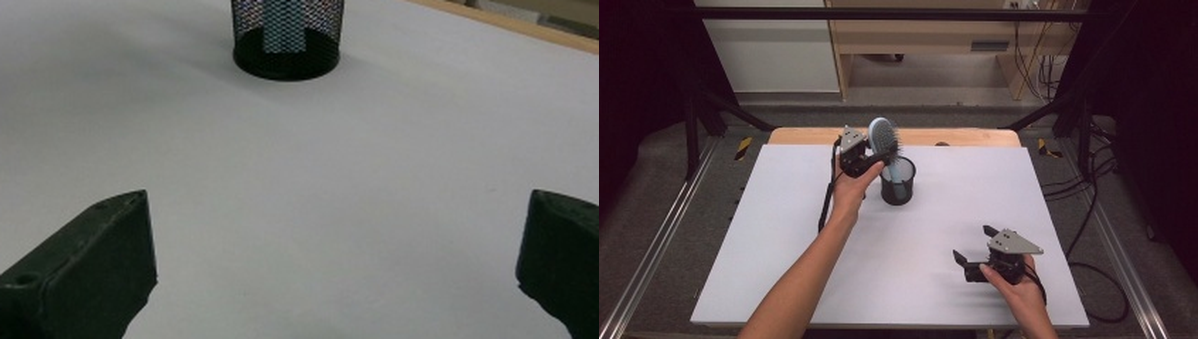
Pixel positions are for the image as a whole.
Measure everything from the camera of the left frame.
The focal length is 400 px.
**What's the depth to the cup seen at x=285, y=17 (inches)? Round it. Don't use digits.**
Ten inches.

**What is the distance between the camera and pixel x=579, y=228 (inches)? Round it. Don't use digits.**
Three inches.

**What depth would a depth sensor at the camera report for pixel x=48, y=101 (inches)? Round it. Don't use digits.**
Ten inches.

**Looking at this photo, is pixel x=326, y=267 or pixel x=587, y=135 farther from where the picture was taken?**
Pixel x=587, y=135.

